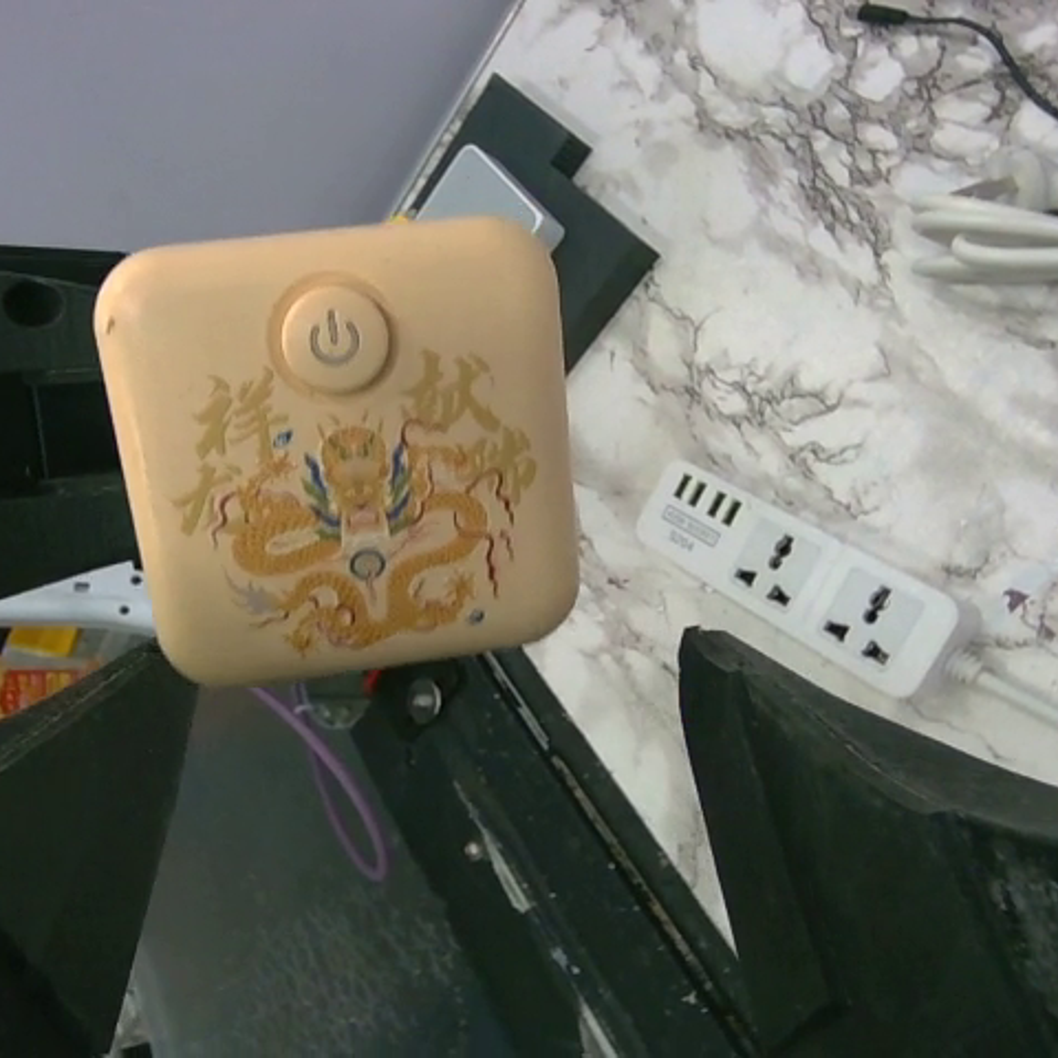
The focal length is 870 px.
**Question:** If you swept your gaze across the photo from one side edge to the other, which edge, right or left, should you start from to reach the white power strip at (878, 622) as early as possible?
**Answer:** right

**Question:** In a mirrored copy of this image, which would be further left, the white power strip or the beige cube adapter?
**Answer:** the white power strip

